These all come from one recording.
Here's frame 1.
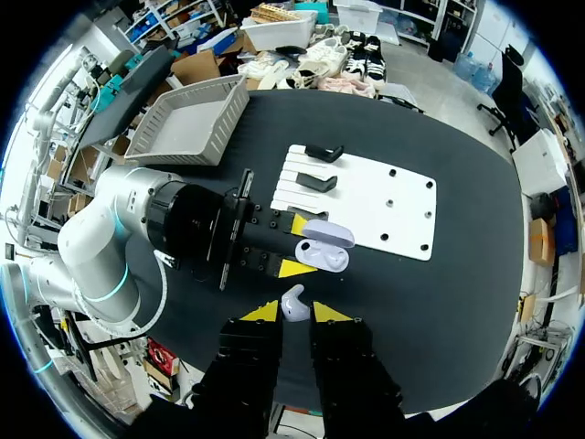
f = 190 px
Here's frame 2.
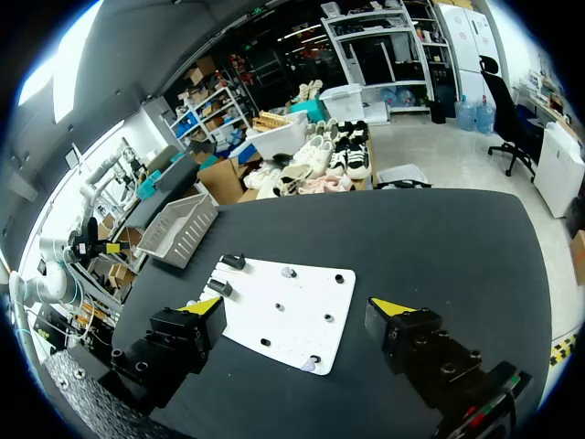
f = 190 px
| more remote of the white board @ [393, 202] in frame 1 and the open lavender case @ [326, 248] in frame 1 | white board |
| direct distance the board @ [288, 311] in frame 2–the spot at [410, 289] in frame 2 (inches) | 7.2 |
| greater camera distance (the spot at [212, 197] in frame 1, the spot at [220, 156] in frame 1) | spot at [220, 156] in frame 1 |
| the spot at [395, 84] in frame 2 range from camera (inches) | 70.9 |
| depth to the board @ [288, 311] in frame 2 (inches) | 10.7 |
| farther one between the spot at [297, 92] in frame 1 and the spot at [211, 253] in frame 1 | spot at [297, 92] in frame 1 |
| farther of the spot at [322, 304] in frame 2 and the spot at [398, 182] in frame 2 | spot at [398, 182] in frame 2 |
